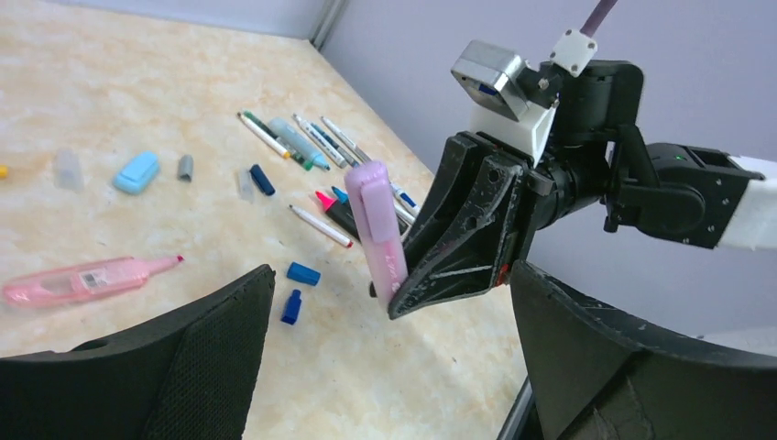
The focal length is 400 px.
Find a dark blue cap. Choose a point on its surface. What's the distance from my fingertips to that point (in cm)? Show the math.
Where the fingertips would meet: pixel (395, 271), depth ≈ 14.9 cm
Dark blue cap: pixel (300, 274), depth ≈ 39.8 cm
Forward = object depth - fingertip depth = 39.8 - 14.9 = 24.9 cm
Right of the fingertips ≈ -9.4 cm
Down from the fingertips ≈ 3.5 cm
Distance = √(forward² + right² + down²) = √(24.9² + (-9.4)² + 3.5²) = 26.8 cm
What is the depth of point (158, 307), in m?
0.312
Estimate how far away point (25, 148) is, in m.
0.334
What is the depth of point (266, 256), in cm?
40.2
